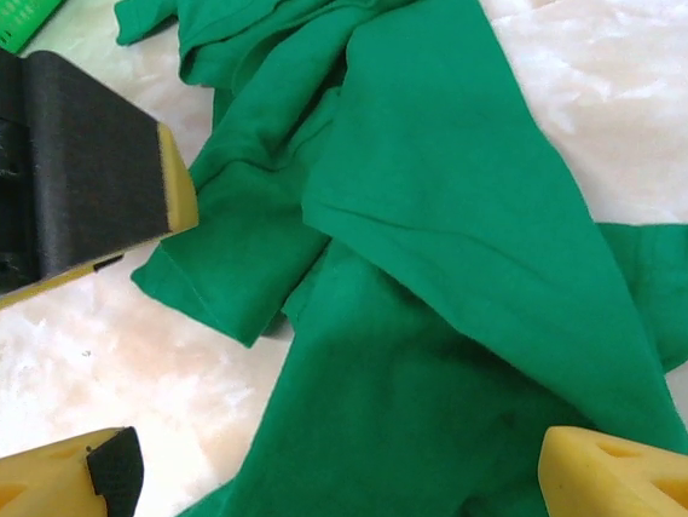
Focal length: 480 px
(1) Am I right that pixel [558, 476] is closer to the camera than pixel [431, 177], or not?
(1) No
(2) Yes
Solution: (2) Yes
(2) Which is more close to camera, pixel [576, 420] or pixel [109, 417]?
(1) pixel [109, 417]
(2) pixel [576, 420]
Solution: (2) pixel [576, 420]
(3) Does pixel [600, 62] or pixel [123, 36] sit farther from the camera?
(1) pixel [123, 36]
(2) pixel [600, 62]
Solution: (1) pixel [123, 36]
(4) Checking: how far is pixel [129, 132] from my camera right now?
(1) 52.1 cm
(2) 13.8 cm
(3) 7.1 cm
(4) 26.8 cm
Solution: (2) 13.8 cm
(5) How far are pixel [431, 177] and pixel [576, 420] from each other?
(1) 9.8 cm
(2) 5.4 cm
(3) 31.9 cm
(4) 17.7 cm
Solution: (1) 9.8 cm
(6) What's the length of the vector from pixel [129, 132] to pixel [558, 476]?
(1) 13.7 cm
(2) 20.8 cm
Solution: (1) 13.7 cm
